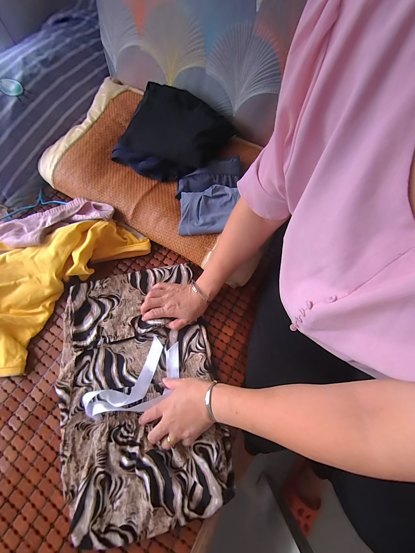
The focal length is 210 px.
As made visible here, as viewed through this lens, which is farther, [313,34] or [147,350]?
[147,350]

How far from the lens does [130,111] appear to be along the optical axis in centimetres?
58.5

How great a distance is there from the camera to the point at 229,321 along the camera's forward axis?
480 mm

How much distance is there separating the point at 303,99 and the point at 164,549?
0.625 meters

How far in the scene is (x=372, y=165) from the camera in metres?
0.176

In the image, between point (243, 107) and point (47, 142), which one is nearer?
point (243, 107)

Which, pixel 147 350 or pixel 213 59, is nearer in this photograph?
pixel 147 350

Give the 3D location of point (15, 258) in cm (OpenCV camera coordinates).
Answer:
(-41.4, -3.9, 46.4)

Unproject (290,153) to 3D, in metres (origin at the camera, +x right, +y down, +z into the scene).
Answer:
(0.092, -0.138, 0.239)

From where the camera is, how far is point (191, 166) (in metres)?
0.531

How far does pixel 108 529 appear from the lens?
0.319 metres

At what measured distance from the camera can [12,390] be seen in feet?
1.373

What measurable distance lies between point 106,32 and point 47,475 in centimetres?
96.0

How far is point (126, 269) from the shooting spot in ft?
1.723

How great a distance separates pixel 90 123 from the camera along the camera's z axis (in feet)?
1.869

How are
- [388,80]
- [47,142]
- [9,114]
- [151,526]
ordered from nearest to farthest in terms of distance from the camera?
[388,80]
[151,526]
[9,114]
[47,142]

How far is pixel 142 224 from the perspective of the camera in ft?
1.724

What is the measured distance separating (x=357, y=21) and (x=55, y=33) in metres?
0.819

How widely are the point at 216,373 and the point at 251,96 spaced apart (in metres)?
0.636

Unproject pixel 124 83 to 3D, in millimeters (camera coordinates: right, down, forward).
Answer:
(-234, -543, 603)

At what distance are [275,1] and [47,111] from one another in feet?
1.936

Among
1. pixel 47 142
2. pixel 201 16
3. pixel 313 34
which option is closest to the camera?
pixel 313 34

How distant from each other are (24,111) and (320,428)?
87.8 cm
